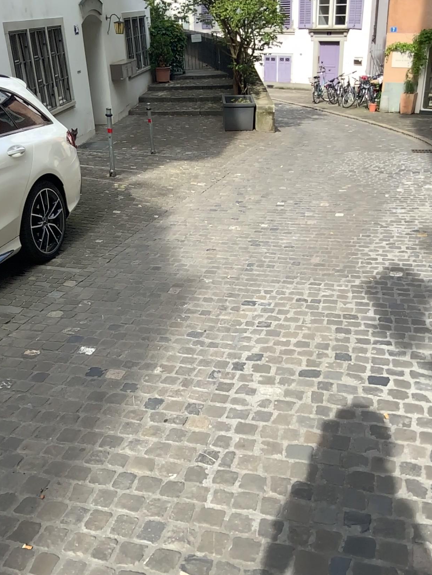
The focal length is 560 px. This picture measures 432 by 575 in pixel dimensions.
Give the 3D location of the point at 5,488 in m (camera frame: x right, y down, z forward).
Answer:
(-0.81, 0.77, 2.18)

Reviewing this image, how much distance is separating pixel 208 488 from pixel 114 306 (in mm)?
1824

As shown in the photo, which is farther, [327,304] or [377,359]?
[327,304]

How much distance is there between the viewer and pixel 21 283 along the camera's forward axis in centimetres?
412

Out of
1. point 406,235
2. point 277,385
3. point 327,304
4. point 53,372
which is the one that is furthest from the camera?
point 406,235

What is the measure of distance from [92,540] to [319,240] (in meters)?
3.44

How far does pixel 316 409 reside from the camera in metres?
2.57

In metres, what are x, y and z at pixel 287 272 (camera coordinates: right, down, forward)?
(0.54, -0.11, 4.17)

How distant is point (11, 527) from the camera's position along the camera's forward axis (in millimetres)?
1998

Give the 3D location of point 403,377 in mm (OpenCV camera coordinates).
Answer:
(933, 449, 2775)

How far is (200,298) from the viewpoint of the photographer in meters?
3.79

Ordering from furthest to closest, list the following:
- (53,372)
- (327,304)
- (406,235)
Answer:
1. (406,235)
2. (327,304)
3. (53,372)

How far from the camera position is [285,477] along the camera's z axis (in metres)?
2.17

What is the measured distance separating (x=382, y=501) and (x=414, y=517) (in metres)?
0.12

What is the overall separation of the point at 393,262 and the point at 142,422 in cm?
256

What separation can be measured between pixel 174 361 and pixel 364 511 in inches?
52.8

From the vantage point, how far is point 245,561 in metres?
1.82

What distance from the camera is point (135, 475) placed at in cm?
222

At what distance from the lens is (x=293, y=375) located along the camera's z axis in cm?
285

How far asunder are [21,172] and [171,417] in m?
2.37

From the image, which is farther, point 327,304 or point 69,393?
point 327,304

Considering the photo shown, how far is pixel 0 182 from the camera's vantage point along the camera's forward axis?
12.5ft
